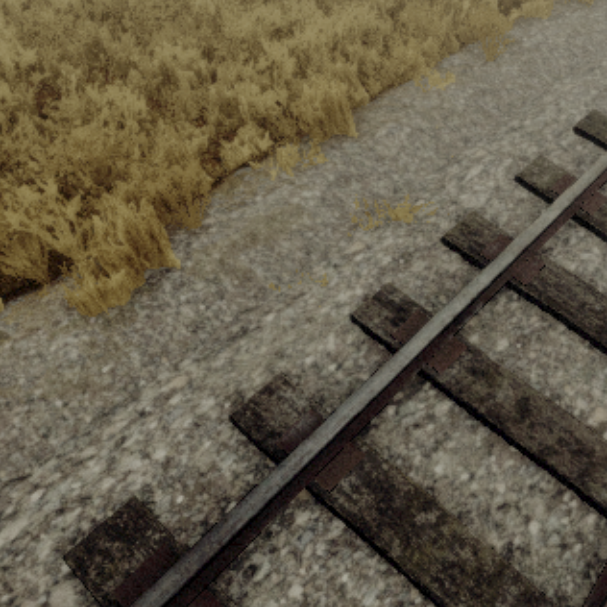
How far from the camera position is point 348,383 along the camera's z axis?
3575 mm

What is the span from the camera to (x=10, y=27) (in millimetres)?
5872

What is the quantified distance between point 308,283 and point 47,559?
214 centimetres

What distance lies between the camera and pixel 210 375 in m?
3.58

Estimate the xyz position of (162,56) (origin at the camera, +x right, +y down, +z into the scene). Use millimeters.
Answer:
(-1322, -2370, 6085)

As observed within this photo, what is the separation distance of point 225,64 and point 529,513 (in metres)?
4.92

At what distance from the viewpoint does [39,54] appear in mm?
6033

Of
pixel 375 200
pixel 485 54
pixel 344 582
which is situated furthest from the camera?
pixel 485 54

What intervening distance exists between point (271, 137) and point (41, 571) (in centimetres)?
430

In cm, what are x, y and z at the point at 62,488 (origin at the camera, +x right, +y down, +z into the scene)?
(-116, 91, 314)

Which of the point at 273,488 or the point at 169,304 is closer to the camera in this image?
the point at 273,488

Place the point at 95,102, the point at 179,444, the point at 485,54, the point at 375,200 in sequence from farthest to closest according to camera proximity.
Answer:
the point at 485,54 > the point at 95,102 > the point at 375,200 > the point at 179,444

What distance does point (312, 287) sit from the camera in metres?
4.06

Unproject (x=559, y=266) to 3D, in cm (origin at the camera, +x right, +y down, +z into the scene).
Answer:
(184, -27, 421)

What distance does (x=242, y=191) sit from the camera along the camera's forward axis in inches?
193

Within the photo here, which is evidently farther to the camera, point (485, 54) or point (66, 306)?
point (485, 54)

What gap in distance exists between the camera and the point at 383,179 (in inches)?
194

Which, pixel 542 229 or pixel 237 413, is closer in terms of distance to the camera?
pixel 237 413

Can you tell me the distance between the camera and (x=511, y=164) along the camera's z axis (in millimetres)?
4973

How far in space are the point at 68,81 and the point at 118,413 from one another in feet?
12.2

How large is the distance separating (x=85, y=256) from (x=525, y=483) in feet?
9.97

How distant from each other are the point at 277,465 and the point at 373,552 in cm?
64

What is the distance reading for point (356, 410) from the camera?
3.20 meters
